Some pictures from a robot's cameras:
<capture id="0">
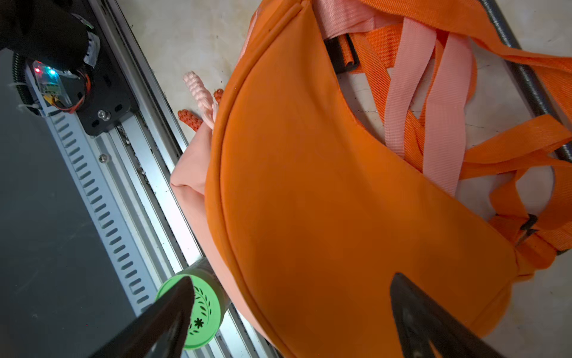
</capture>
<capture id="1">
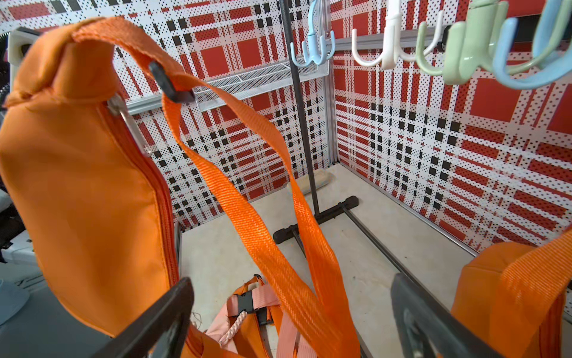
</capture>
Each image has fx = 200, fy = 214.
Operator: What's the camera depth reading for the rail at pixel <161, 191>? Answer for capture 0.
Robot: Roughly 24.9 centimetres.
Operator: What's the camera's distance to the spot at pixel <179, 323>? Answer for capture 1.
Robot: About 8.8 centimetres from the camera.
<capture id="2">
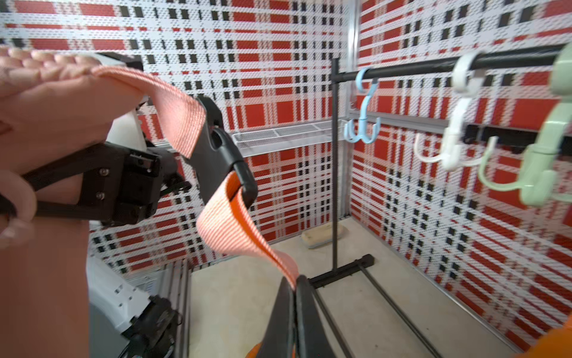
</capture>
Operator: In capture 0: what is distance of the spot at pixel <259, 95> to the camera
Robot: Maybe 12.0 centimetres.
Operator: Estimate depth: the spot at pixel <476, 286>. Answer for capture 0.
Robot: The camera is 15.8 centimetres from the spot at pixel <476, 286>.
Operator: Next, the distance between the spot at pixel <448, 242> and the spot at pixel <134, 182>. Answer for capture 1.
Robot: Somewhere around 68.8 centimetres.
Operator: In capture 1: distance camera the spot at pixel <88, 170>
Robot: 17.0 centimetres.
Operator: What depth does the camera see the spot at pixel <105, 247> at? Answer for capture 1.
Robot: About 19.3 centimetres.
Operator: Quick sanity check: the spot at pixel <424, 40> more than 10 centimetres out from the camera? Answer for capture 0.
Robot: Yep.
